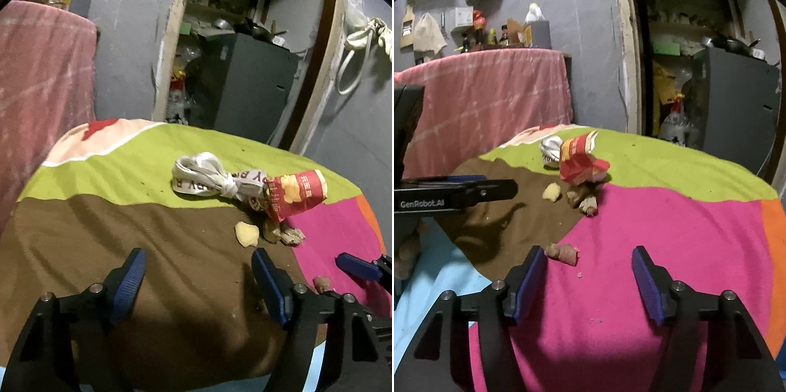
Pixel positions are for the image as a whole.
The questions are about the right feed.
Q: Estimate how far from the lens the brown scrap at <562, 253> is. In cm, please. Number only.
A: 12.5
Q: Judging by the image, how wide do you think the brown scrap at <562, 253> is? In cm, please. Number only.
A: 1.3
